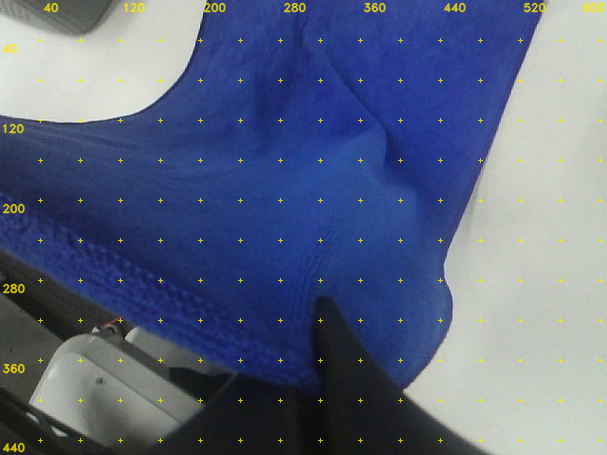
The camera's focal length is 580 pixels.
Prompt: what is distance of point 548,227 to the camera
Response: 0.423 metres

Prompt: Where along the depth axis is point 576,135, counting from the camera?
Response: 0.429 metres

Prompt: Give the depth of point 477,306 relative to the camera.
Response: 0.427 metres

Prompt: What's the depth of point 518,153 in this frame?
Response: 0.437 metres

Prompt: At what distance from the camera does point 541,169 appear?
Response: 0.431 metres

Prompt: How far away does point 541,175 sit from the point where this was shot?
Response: 0.430 metres

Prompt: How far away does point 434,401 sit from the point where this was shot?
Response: 0.425 metres

